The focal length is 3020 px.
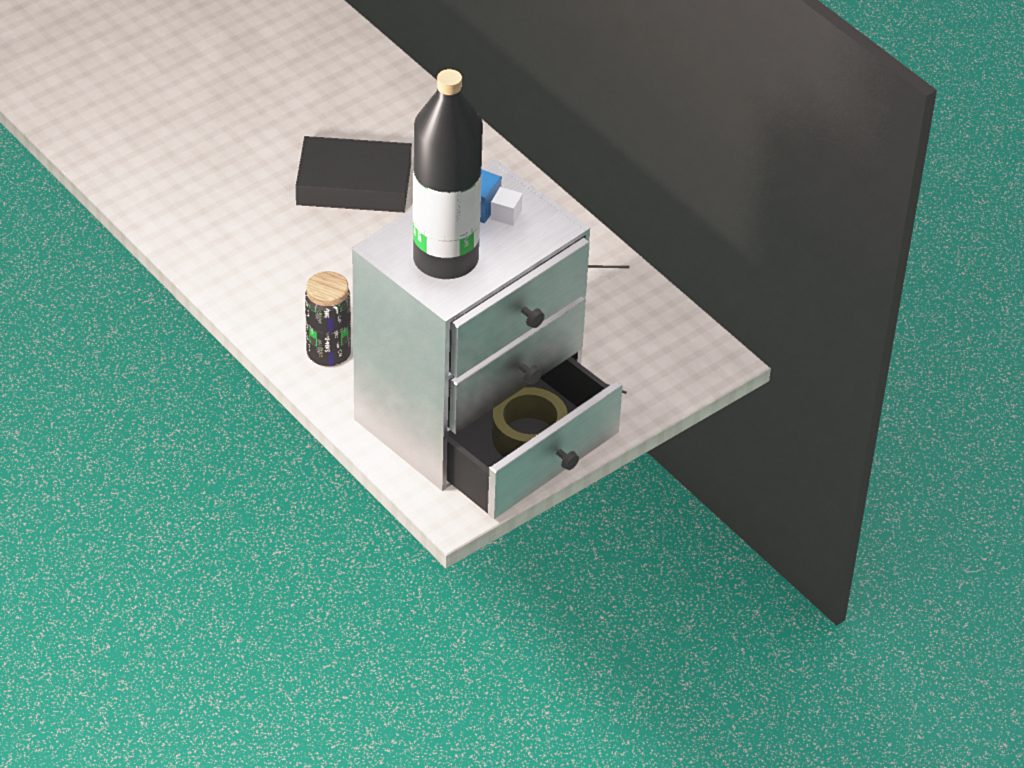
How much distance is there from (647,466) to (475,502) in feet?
3.669

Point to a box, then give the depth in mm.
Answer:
(353,174), 4554 mm

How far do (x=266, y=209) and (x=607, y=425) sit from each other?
2.261 ft

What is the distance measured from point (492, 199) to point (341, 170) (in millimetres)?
560

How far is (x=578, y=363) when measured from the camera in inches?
166.40

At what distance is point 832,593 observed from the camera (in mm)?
4956

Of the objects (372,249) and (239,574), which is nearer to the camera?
(372,249)

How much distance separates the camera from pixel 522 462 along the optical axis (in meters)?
4.094

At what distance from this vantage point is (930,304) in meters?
5.524

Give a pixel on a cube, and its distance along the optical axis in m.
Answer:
(506, 206), 4.039 m

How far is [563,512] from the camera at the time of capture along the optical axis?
16.885 feet

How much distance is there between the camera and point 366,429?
13.930ft

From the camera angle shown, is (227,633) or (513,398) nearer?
(513,398)

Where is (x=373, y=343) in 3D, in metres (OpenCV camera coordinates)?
(-0.188, -0.055, 4.106)

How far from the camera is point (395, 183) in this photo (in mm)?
4543

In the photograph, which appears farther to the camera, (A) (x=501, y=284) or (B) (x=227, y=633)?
(B) (x=227, y=633)

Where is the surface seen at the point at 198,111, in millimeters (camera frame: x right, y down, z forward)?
(-488, -424, 4703)

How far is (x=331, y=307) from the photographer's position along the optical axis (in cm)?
424.1

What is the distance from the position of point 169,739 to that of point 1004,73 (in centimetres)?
226.2
